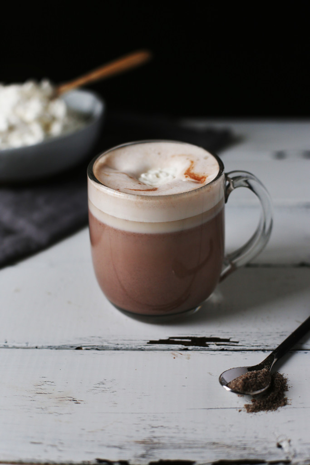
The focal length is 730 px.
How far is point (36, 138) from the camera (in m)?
0.632
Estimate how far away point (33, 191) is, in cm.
64.0
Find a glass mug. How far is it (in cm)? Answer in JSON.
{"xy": [165, 237], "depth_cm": 41.5}
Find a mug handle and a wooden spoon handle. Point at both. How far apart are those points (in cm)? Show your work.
Mug handle: pixel (262, 225), depth ~ 46.8 cm
Wooden spoon handle: pixel (107, 71), depth ~ 69.6 cm
Difference across the image ~ 18.9 cm
Depth difference = 69.6 - 46.8 = 22.8 cm
Total distance = sqrt(difference across the image**2 + depth difference**2) = sqrt(18.9**2 + 22.8**2) = 29.6 cm
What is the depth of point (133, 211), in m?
0.410
